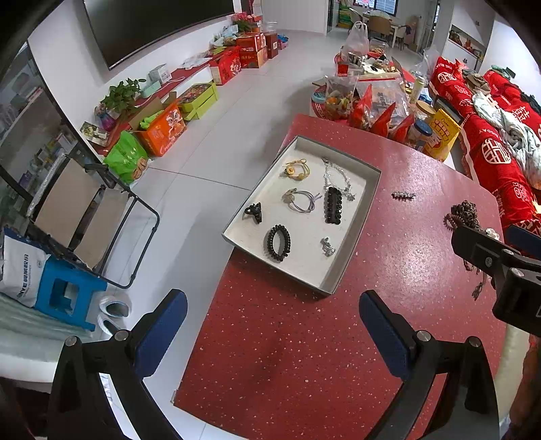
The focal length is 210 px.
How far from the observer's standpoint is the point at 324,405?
0.817ft

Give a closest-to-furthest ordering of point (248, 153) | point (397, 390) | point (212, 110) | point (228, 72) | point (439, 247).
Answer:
1. point (397, 390)
2. point (439, 247)
3. point (248, 153)
4. point (212, 110)
5. point (228, 72)

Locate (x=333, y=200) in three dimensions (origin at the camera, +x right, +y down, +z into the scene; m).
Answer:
(0.120, -0.061, 0.395)

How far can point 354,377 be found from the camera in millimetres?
266

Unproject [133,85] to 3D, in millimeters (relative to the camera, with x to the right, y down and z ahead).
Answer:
(-1035, -1081, 995)

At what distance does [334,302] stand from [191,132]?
1.535 meters

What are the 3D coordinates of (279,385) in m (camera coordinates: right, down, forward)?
(0.010, 0.249, 0.270)

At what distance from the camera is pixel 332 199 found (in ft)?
1.285

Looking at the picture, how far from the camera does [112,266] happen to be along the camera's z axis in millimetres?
955

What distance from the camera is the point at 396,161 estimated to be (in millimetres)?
453

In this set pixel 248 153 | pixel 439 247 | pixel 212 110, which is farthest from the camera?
pixel 212 110

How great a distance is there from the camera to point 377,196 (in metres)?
0.411

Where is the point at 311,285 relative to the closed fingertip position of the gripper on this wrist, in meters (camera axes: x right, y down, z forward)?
(0.059, 0.047, 0.176)

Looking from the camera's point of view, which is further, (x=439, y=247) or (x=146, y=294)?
(x=146, y=294)

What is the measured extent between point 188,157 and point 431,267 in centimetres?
140.3

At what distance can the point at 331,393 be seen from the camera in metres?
0.258

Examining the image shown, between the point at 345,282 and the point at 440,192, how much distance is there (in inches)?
14.81

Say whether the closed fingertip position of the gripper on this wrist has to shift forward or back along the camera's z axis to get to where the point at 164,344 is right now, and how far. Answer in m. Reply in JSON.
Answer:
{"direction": "back", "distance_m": 0.053}

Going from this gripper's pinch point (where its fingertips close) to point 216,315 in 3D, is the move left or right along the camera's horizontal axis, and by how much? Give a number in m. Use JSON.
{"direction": "left", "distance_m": 0.095}

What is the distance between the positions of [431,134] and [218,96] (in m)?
1.685

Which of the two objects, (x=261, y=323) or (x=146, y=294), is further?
(x=146, y=294)

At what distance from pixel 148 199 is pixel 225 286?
108.9cm

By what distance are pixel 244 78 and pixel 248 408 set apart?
2426 millimetres

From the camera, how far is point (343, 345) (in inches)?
11.55

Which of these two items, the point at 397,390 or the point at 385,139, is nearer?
the point at 397,390

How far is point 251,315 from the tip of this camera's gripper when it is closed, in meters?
0.222

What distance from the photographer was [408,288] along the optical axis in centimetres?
32.4
